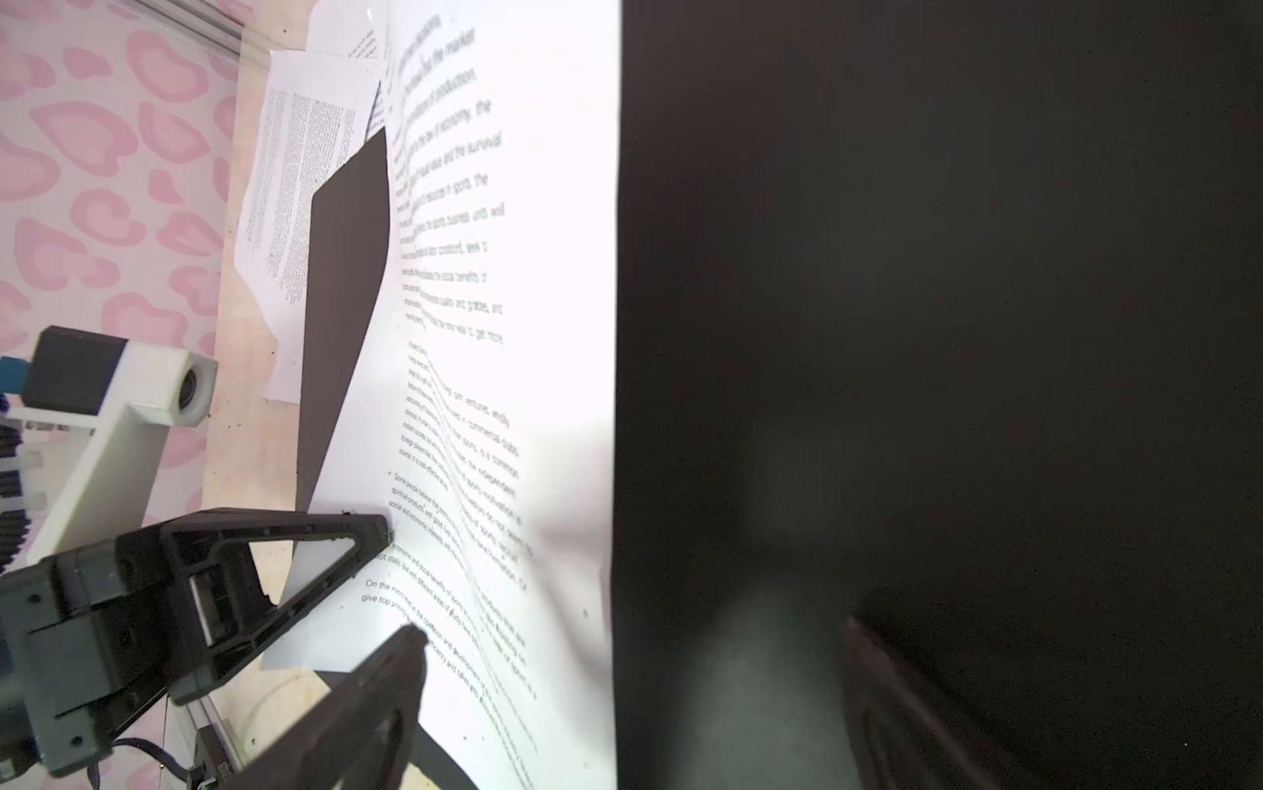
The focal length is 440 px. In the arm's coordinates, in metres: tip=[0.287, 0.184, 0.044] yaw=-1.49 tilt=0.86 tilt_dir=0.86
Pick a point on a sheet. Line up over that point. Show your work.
Sheet: at (318, 103)
Where the gripper would land: (696, 607)
Offset right in the image: about -0.322 m
Offset up in the image: about 0.289 m
Image right, in the arm's axes = (cos(yaw), sin(yaw)) = (cos(-1.49), sin(-1.49)) = (0.081, -0.997)
Image up, in the arm's axes = (-sin(yaw), cos(yaw)) = (0.997, 0.081)
Move = offset right * image right + offset up * image up = -0.322 * (0.081, -0.997) + 0.289 * (0.997, 0.081) = (0.262, 0.344) m
Goal = tip + move = (0.287, 0.184) + (0.262, 0.344) = (0.549, 0.528) m
Length of the move = sqrt(0.262^2 + 0.344^2) = 0.432 m
Already lined up (within 0.02 m)? 0.432 >= 0.02, so no
